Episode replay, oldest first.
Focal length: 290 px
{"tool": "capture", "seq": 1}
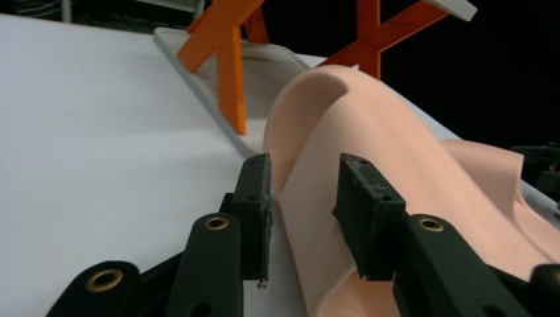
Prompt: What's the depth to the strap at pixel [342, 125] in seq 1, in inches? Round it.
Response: 6 inches

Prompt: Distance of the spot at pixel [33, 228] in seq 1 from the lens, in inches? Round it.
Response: 6 inches

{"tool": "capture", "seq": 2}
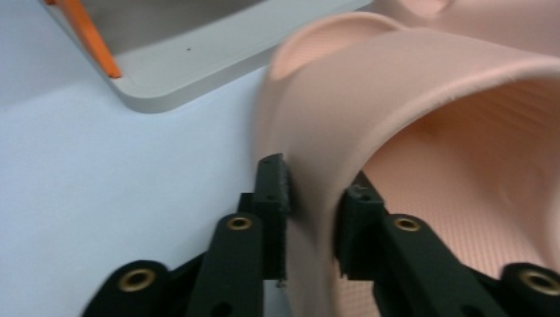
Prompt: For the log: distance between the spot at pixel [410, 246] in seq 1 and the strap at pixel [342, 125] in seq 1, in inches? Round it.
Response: 4 inches

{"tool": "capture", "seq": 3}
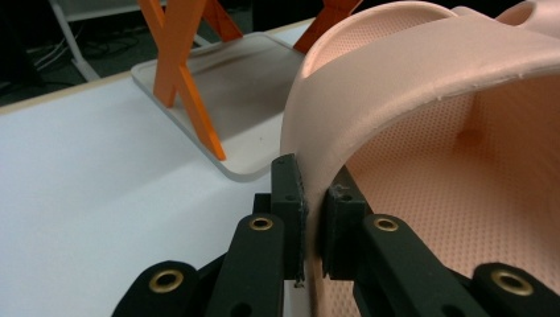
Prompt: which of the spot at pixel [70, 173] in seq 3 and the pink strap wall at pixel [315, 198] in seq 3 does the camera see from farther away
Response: the spot at pixel [70, 173] in seq 3

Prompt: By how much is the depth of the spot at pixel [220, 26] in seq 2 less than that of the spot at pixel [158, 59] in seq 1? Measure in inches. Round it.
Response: 4 inches

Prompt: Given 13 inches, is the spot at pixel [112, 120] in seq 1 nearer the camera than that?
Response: yep

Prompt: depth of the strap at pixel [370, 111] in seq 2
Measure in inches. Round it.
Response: 3 inches

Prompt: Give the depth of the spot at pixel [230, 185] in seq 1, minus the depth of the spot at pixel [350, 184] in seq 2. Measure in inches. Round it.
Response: 6 inches

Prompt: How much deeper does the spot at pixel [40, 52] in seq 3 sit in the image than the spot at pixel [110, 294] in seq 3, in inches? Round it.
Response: 62 inches

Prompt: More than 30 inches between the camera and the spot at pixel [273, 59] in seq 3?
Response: nope

